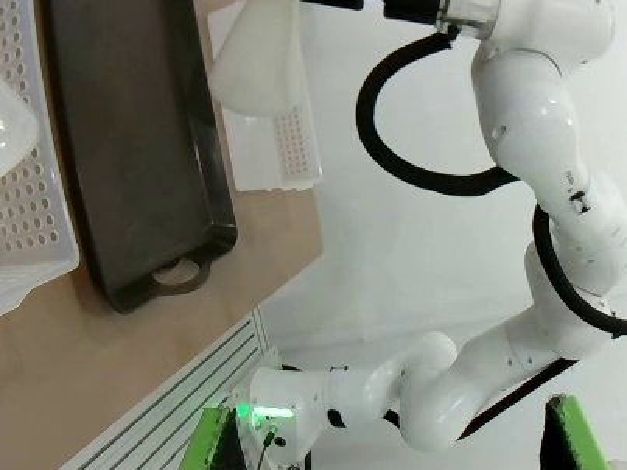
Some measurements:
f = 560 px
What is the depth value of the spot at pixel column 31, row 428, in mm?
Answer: 385 mm, roughly.
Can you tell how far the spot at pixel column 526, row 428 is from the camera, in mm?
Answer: Its depth is about 1682 mm.
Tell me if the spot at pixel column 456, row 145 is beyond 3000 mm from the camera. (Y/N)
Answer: N.
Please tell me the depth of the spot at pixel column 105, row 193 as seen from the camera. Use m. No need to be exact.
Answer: Roughly 0.52 m.
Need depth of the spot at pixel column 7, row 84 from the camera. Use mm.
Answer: Roughly 316 mm.
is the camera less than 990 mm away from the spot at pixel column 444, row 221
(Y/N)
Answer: N.
